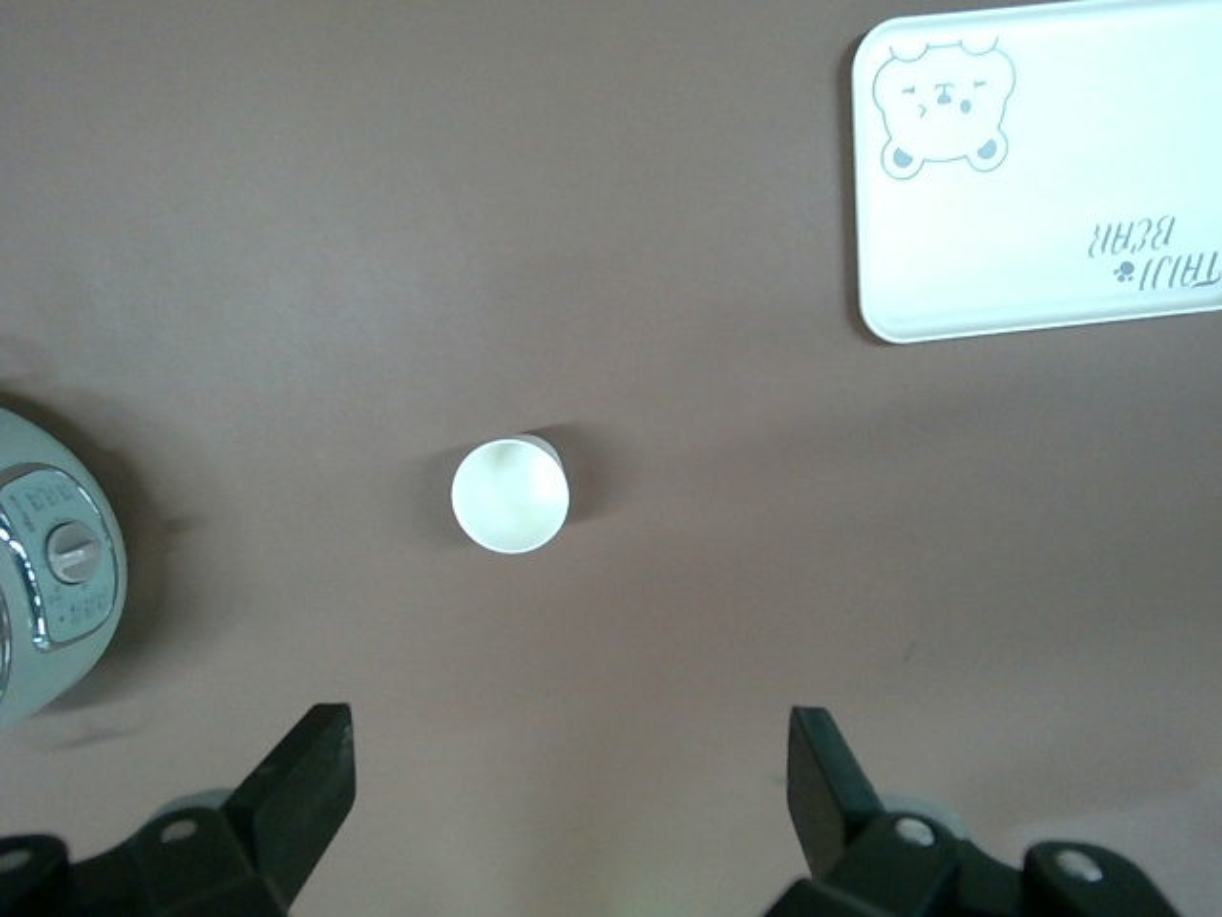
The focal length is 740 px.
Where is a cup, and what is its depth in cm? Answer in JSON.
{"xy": [510, 486], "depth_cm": 48.5}
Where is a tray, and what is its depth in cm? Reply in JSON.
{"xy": [1037, 144], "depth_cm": 53.2}
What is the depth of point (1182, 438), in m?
0.585
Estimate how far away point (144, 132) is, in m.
0.506
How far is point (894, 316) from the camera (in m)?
0.552
